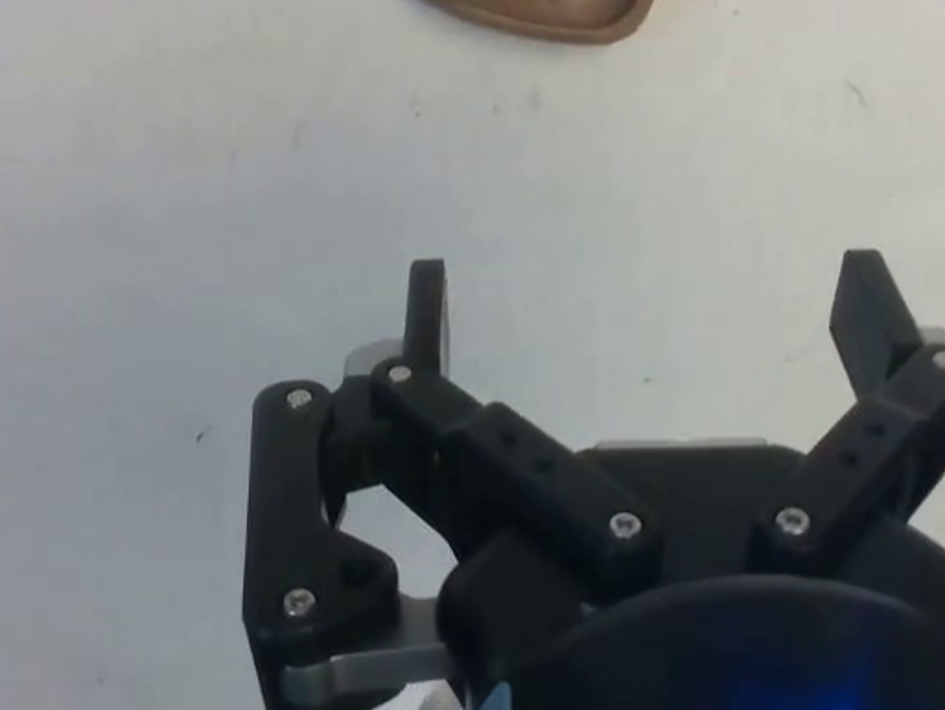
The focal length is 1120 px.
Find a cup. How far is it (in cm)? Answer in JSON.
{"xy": [536, 0], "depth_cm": 43.3}
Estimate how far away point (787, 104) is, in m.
0.470
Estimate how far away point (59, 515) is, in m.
0.617
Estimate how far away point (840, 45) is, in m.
0.455
